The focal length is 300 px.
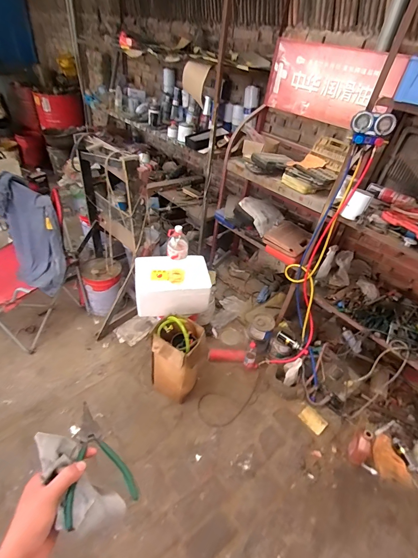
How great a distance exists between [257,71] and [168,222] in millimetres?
1430

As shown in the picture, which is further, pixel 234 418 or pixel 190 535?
pixel 234 418

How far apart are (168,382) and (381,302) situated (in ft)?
4.126

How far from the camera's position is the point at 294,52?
1553mm

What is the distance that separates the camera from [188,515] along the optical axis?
1.281 metres

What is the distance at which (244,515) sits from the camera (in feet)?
4.194

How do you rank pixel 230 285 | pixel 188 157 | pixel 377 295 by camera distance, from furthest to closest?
pixel 188 157
pixel 230 285
pixel 377 295

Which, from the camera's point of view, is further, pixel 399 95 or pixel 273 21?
pixel 273 21

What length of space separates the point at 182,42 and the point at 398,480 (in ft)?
9.461

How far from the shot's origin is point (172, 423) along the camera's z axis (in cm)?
157.6

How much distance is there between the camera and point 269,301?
84.16 inches

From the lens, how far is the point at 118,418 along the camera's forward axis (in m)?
1.568

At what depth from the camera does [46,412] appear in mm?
1482

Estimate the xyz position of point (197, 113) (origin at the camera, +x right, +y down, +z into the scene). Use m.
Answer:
(-0.084, -1.213, 2.167)

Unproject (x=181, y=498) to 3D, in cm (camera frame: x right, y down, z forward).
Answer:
(-12.5, 98.5, 132.4)

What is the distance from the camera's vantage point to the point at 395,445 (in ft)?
5.071

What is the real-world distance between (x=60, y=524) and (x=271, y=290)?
6.453ft

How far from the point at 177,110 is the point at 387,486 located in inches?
108.83

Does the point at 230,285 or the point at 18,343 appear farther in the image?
the point at 230,285

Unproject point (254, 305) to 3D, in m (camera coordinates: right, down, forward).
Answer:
(0.330, 0.193, 2.154)

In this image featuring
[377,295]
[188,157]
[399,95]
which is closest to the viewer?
[399,95]

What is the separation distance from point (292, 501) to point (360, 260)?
4.433 ft

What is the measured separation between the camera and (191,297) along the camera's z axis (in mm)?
1629
